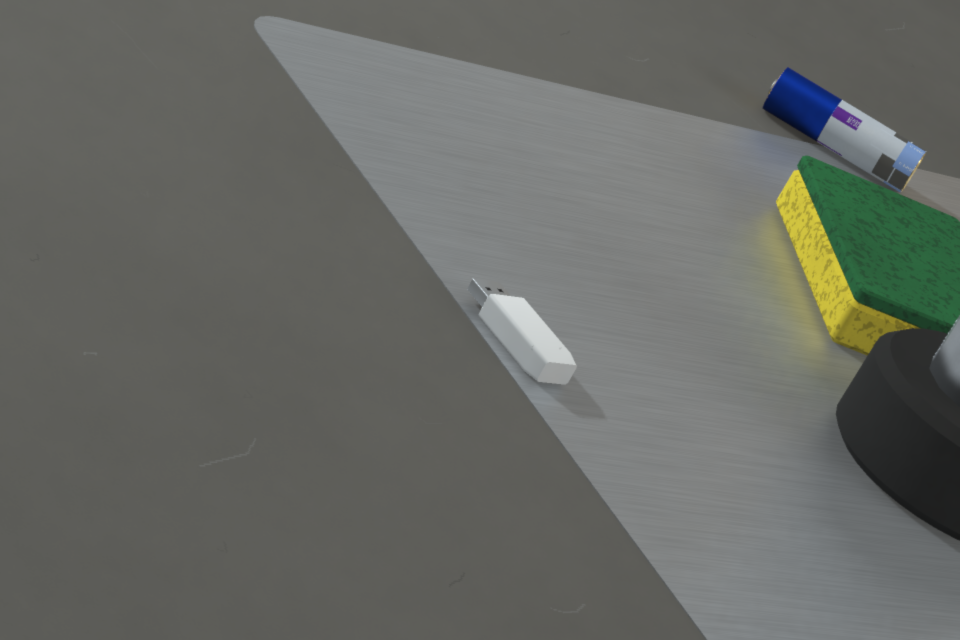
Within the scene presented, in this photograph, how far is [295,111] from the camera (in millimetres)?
1085

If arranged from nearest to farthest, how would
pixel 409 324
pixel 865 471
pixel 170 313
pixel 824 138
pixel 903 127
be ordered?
pixel 170 313, pixel 409 324, pixel 865 471, pixel 824 138, pixel 903 127

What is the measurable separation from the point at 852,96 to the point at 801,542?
18.38 inches

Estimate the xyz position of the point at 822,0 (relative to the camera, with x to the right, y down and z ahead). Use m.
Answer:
(0.169, -0.158, 1.517)

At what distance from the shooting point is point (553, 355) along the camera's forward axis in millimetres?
987

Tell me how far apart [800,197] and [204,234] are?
1.061 ft

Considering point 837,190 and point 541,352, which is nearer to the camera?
point 541,352

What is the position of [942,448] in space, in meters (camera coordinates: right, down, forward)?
(0.154, 0.043, 1.025)

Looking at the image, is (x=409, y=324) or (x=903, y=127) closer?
(x=409, y=324)

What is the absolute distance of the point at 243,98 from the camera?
3.519 feet

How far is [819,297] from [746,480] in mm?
175

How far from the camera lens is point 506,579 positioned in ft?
2.85

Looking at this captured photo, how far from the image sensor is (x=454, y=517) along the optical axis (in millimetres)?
885

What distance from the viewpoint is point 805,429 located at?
105.6 centimetres

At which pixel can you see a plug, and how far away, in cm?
(523,333), 99.1 cm

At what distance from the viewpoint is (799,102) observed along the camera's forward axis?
1314mm

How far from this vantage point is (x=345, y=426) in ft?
2.96

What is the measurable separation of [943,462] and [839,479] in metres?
0.04
